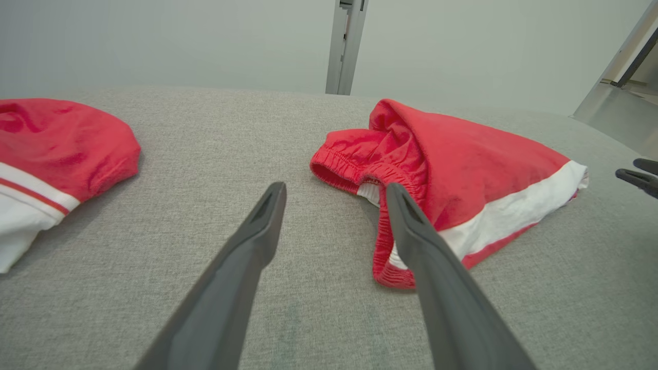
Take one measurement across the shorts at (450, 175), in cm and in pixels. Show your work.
Physical size: about 13.7 cm
Edges: (406, 105), (497, 250)
Size in pixels = sqrt((497 - 406)^2 + (250 - 105)^2) = 171 px
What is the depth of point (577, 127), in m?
0.49
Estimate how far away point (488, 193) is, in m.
0.18
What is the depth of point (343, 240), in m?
0.19
